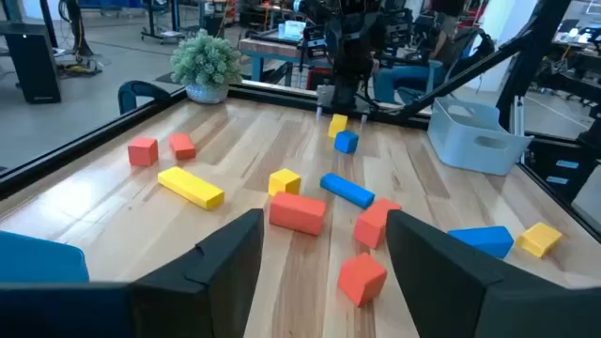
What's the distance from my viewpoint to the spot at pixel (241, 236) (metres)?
It's roughly 0.081 m from the lens.

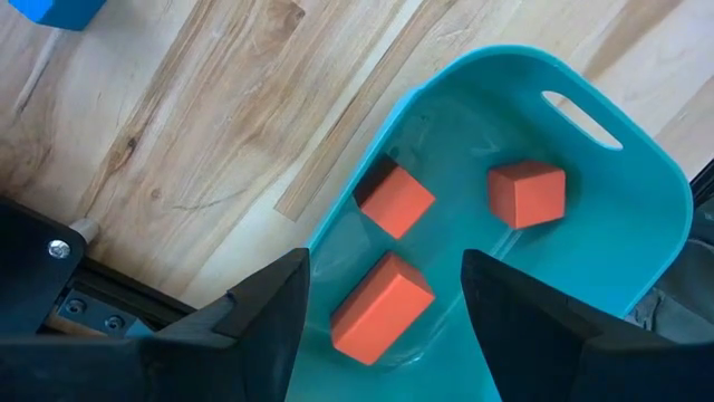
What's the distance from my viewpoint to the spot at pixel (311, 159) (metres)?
It's roughly 0.208 m from the lens.

